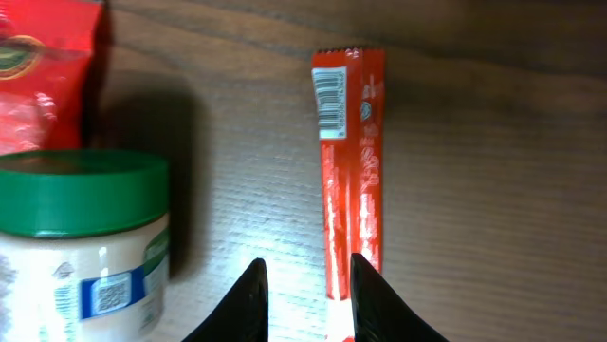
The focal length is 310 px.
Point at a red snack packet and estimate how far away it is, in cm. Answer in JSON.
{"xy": [348, 67], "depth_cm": 14.3}
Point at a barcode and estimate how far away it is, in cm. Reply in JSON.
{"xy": [327, 76], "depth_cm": 14.5}
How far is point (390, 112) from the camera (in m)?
0.15
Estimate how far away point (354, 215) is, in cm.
15.3
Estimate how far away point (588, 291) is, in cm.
15.1
